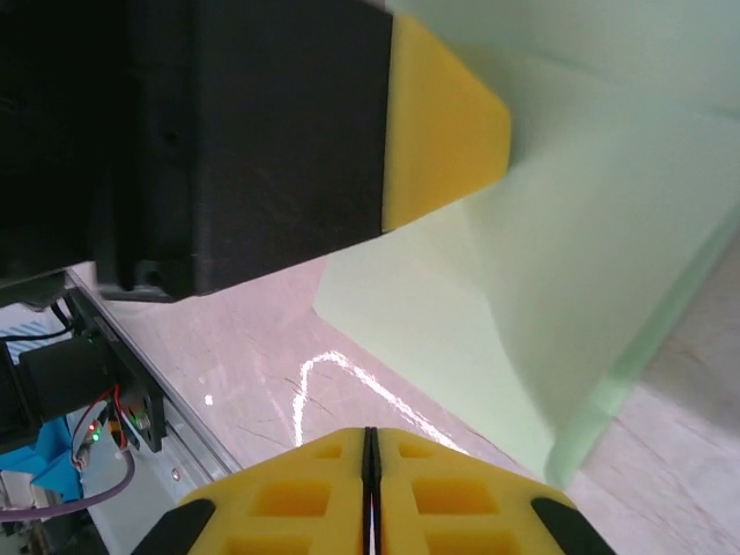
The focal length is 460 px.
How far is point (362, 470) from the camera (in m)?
0.071
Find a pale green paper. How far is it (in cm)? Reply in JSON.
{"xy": [525, 301], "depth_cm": 11.4}
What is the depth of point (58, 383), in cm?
36.1
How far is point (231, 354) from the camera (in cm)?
24.3
